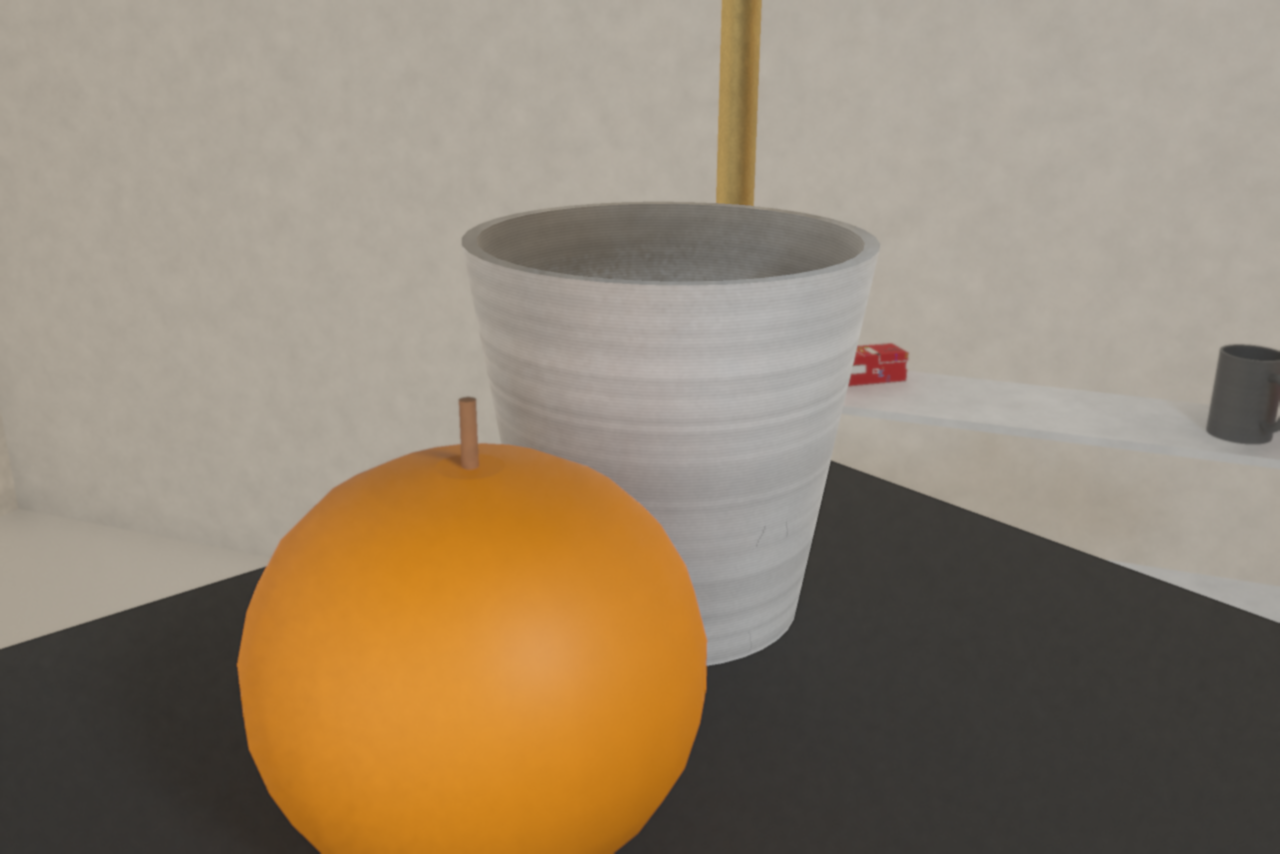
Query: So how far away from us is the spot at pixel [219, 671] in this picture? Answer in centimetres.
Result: 24.7 cm
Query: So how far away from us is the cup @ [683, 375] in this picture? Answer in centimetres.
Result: 21.8 cm
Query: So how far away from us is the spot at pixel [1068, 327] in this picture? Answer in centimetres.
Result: 237.6 cm
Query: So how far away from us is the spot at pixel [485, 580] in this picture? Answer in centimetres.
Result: 16.0 cm
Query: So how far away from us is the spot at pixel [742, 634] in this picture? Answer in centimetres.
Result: 25.1 cm
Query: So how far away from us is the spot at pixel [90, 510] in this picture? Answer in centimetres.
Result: 348.0 cm
